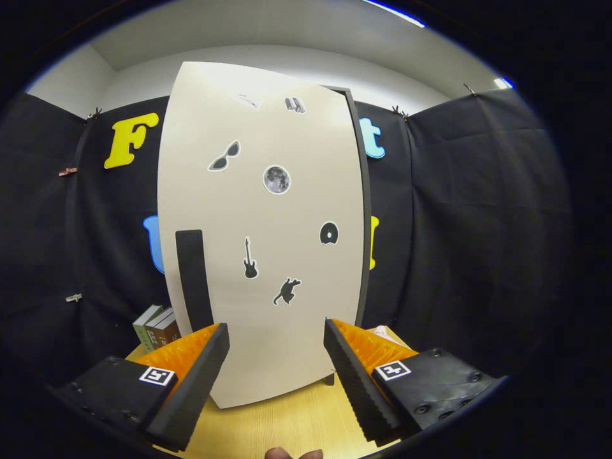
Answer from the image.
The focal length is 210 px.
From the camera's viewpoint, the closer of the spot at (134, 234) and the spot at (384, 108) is the spot at (134, 234).
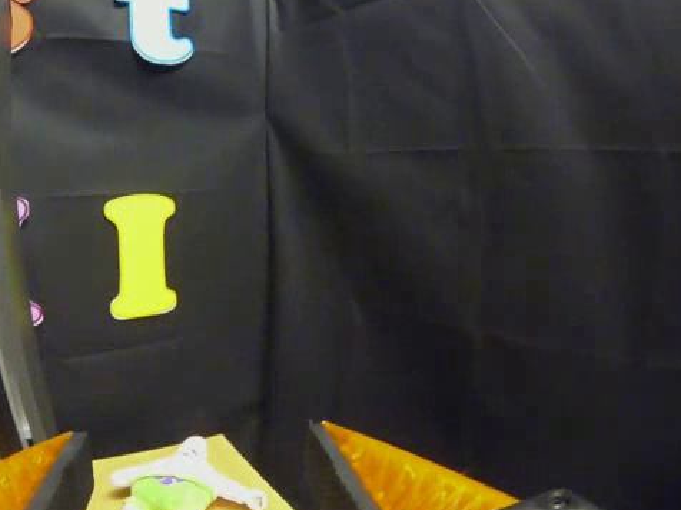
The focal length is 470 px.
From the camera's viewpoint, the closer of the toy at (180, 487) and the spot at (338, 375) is the toy at (180, 487).
